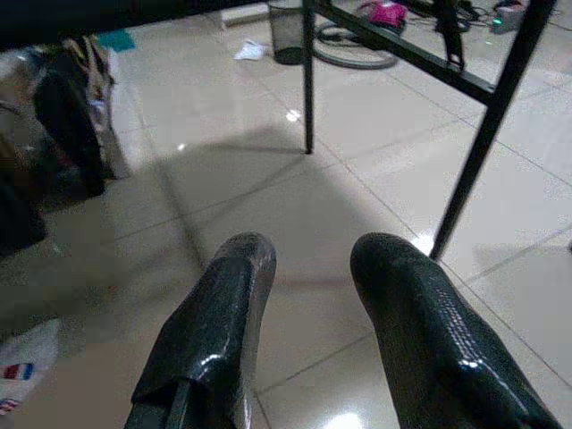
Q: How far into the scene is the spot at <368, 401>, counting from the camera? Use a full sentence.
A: The camera's distance to the spot at <368, 401> comes out to 69.6 centimeters.
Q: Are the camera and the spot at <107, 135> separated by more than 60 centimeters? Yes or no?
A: Yes.
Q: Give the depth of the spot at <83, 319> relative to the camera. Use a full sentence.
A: Along the camera's viewing axis, the spot at <83, 319> is 84.3 centimeters out.
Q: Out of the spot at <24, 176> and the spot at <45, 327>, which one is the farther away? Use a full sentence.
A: Depth comparison of the spot at <24, 176> and the spot at <45, 327>: the farther is the spot at <24, 176>.
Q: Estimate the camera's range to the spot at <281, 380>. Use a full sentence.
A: The picture puts the spot at <281, 380> at a depth of 73.5 centimeters.
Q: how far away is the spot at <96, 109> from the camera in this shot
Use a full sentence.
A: Looking through the camera, the spot at <96, 109> is about 114.0 centimeters away.
